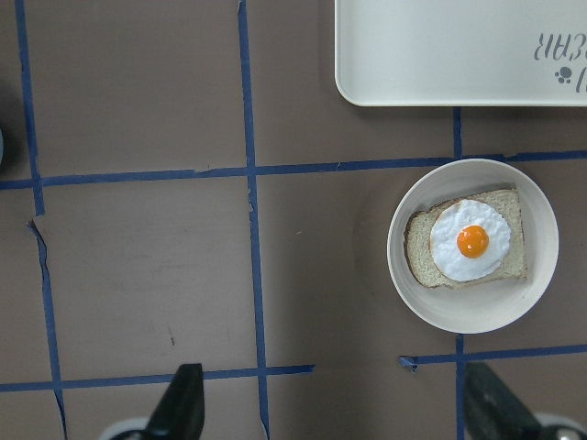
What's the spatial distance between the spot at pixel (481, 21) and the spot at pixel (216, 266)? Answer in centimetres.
Around 41.1 cm
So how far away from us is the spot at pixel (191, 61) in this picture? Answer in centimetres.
Around 47.3 cm
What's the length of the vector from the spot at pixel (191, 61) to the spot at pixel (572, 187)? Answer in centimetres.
Around 46.8 cm
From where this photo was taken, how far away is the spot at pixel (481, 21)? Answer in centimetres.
Around 48.1 cm
